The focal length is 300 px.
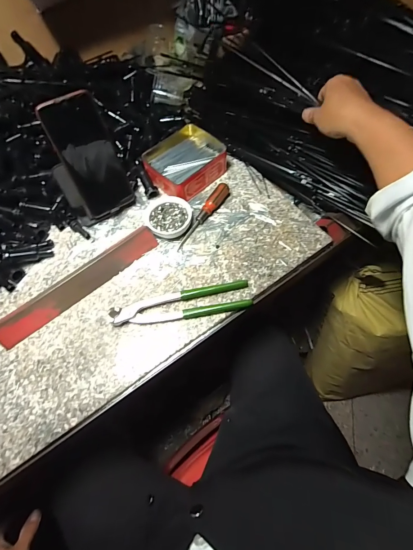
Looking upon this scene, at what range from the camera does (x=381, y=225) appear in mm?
340

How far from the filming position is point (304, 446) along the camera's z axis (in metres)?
0.45

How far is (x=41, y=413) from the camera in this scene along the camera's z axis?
0.39 m

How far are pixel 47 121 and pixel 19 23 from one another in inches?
11.46

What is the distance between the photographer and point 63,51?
0.59 metres

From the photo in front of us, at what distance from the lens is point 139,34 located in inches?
25.18

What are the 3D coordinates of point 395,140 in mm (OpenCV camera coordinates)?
(200, -143, 322)

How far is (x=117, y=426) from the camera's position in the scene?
89.4cm

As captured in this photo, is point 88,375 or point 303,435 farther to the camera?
point 303,435

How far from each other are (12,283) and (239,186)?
0.41 metres

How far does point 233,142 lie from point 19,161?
37.0cm

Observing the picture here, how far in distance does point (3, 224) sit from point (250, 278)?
0.41m

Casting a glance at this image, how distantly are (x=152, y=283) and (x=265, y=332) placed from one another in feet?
0.78

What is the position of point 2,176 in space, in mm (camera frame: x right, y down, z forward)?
(-332, -160, 491)

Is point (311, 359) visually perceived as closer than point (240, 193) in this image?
No

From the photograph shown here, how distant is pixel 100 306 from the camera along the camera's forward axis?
1.469 feet

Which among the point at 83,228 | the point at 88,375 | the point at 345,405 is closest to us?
the point at 88,375

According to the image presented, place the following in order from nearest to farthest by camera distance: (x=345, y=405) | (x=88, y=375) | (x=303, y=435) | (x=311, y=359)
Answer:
(x=88, y=375) < (x=303, y=435) < (x=311, y=359) < (x=345, y=405)

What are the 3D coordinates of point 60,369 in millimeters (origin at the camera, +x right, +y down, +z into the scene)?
(-198, 127, 409)

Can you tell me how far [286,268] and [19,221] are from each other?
0.45 metres

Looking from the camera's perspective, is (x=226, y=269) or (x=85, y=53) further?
(x=85, y=53)

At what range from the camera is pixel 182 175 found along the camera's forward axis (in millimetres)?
531

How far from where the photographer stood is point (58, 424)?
37.8cm
